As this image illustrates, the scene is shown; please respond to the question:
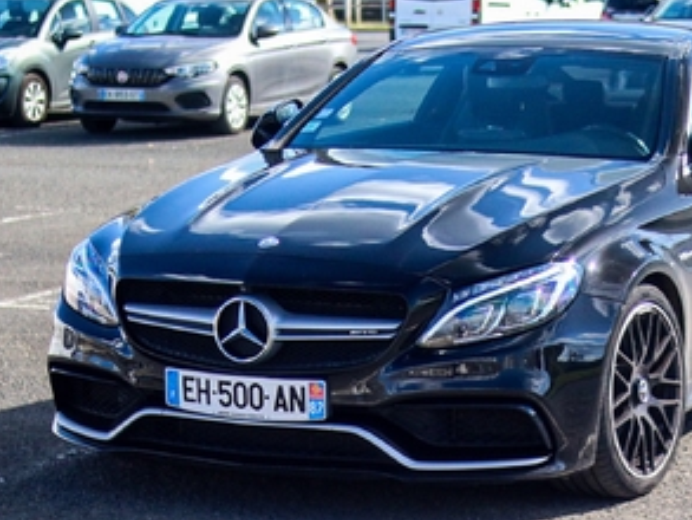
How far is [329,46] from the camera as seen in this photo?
2632cm

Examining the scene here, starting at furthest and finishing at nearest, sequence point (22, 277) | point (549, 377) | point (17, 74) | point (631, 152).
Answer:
point (17, 74) → point (22, 277) → point (631, 152) → point (549, 377)

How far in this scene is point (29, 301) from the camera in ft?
37.2

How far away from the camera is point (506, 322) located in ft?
21.0

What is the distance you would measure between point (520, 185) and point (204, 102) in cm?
1652

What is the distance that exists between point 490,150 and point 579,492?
147 centimetres

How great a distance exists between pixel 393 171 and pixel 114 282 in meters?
1.15

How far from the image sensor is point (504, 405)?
251 inches

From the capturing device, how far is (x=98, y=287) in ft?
22.6

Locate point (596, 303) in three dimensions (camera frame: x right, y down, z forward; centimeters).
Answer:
(79, 14, 657)

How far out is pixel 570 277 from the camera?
6.53 m

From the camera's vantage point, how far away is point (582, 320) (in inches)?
256

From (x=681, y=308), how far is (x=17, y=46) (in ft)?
61.7

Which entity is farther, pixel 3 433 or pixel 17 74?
pixel 17 74

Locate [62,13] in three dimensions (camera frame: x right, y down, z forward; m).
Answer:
(-3.54, -3.09, 26.38)

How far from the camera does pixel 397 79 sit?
8.29m

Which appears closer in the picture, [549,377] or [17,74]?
[549,377]

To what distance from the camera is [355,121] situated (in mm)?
8189

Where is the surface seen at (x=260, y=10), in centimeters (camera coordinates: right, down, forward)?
(-102, -298, 2509)

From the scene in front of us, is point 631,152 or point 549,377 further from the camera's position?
point 631,152

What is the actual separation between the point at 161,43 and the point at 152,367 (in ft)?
57.5

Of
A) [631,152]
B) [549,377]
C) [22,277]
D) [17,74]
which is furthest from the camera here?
[17,74]

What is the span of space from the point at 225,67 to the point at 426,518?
17.6m
